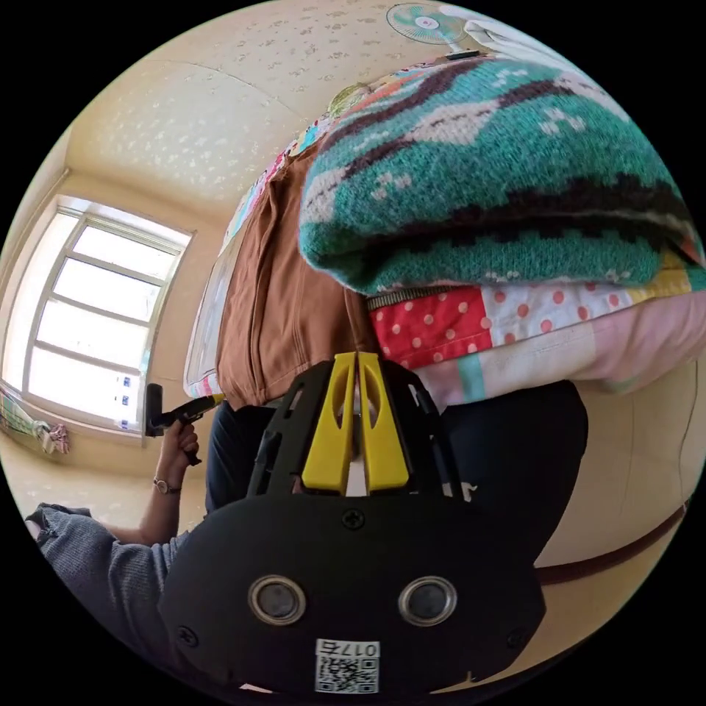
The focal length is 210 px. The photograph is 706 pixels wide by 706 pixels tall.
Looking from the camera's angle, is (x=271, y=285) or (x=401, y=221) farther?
(x=271, y=285)

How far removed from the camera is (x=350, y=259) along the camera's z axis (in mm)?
133

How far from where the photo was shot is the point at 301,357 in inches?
9.73

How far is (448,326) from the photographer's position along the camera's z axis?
152 millimetres

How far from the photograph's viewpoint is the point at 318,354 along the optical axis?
222 mm

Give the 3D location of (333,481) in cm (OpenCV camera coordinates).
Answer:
(-0.5, 3.9, 5.9)

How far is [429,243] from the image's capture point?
0.114m

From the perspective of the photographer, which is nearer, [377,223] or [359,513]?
[359,513]

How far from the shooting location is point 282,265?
356 millimetres

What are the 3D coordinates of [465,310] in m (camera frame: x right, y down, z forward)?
(0.090, -0.038, 0.144)

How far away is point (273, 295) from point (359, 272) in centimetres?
25.5

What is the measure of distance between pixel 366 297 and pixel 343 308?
28 millimetres

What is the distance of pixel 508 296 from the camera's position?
11.9 cm

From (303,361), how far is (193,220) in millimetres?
2312

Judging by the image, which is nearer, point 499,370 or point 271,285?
point 499,370

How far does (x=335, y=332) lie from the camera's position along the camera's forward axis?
0.687 ft

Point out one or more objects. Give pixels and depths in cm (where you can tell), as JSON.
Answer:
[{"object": "folded teal patterned knit", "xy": [500, 169]}, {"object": "window", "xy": [88, 316]}, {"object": "pants", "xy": [273, 294], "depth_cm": 35.1}]
